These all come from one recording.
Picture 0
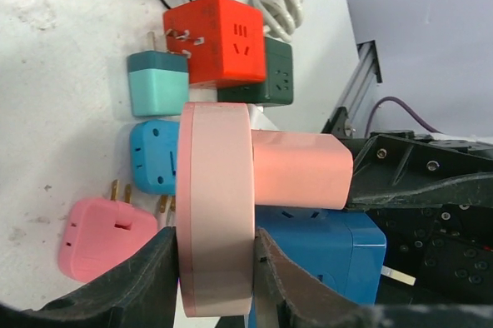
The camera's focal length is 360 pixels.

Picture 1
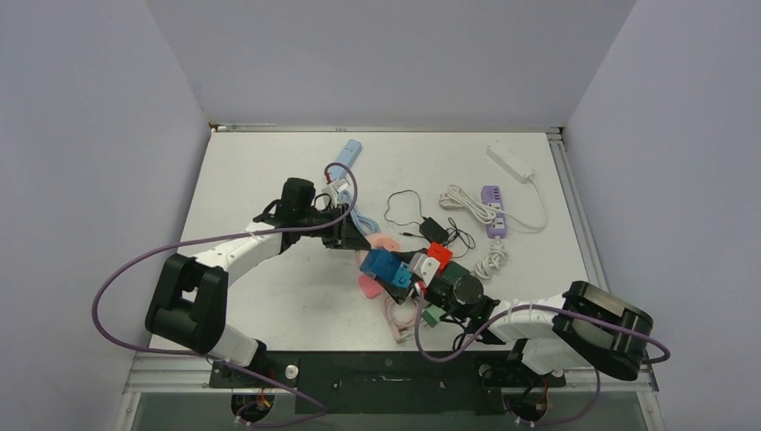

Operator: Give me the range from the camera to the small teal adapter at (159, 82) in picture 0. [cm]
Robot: 26.0 centimeters
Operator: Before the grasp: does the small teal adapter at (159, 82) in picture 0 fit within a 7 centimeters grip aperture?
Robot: Yep
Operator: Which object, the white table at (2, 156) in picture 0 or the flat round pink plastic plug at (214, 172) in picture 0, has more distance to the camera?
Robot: The white table
